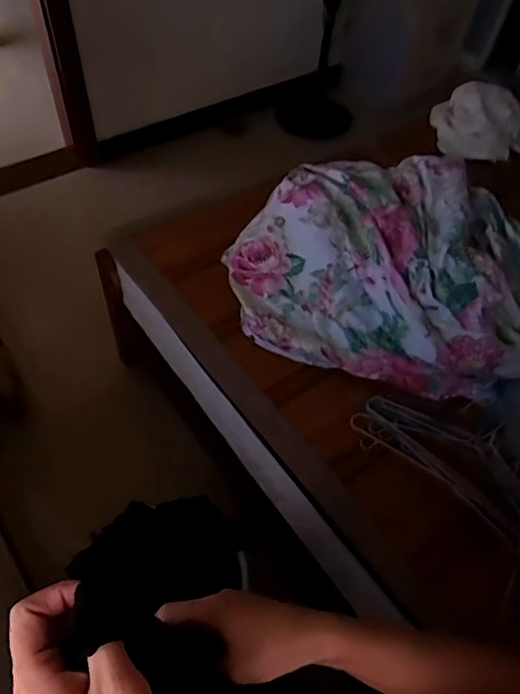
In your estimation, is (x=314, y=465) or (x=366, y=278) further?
(x=366, y=278)

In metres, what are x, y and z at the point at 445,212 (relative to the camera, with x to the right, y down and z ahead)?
(0.387, -0.275, 1.111)

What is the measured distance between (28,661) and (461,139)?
1607mm

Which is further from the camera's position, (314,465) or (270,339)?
(270,339)

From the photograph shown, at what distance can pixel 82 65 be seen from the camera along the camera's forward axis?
1990 mm

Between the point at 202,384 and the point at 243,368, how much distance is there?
0.11 m

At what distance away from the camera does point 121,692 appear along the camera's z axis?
20.5 centimetres

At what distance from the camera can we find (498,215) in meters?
1.14

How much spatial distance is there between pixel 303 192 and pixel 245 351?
356 millimetres

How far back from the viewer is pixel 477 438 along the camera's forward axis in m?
0.91

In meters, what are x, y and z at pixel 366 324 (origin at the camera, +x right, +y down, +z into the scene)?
(0.225, -0.044, 1.089)

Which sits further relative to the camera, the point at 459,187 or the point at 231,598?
the point at 459,187

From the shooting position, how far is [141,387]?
1541 mm

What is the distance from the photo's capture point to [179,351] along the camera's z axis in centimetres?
109.0

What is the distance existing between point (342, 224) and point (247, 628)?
0.90m

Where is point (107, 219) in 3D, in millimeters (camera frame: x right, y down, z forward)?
(-699, -572, 2312)

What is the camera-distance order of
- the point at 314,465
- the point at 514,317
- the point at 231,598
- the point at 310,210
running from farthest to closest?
1. the point at 310,210
2. the point at 514,317
3. the point at 314,465
4. the point at 231,598

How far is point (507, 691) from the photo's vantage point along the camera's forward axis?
12.71 inches

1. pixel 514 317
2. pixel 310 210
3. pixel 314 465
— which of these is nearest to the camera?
pixel 314 465

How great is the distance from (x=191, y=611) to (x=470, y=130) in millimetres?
1525

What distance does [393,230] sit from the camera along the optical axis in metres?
1.09

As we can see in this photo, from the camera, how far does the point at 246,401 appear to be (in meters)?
0.95

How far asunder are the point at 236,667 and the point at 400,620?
0.54 meters
